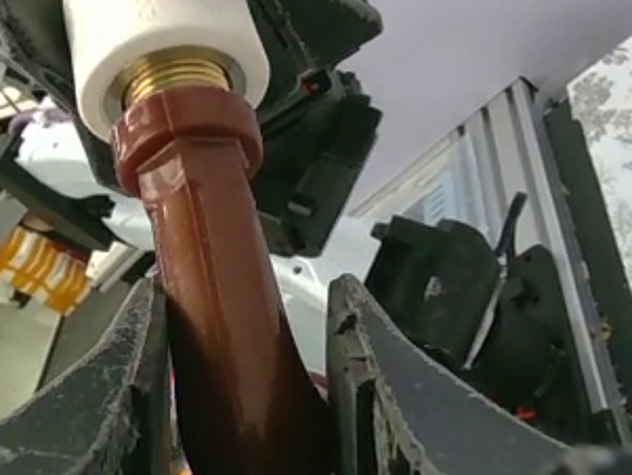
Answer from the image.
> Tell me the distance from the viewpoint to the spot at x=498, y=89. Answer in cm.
The depth is 78.3 centimeters.
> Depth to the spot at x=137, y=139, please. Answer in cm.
Looks like 14.0 centimeters.
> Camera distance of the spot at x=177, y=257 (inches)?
Its depth is about 5.2 inches.
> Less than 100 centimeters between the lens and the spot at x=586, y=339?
yes
